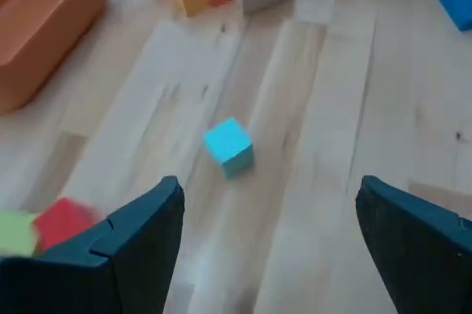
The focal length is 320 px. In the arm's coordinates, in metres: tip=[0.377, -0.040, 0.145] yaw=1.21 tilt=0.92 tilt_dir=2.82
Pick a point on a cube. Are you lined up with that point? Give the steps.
Cube: at (230, 147)
Going straight down, the gripper lands at: (266, 271)
Offset right in the image: about -0.024 m
Offset up in the image: about 0.081 m
Image right, in the arm's axes = (cos(yaw), sin(yaw)) = (cos(1.21), sin(1.21)) = (0.353, 0.936)
Image up, in the arm's axes = (-sin(yaw), cos(yaw)) = (-0.936, 0.353)
Move = offset right * image right + offset up * image up = -0.024 * (0.353, 0.936) + 0.081 * (-0.936, 0.353) = (-0.084, 0.006) m
Goal = tip + move = (0.377, -0.040) + (-0.084, 0.006) = (0.293, -0.034) m
Length of the move = sqrt((-0.084)^2 + 0.006^2) = 0.084 m
Lined up (within 0.02 m)? 0.084 >= 0.02, so no
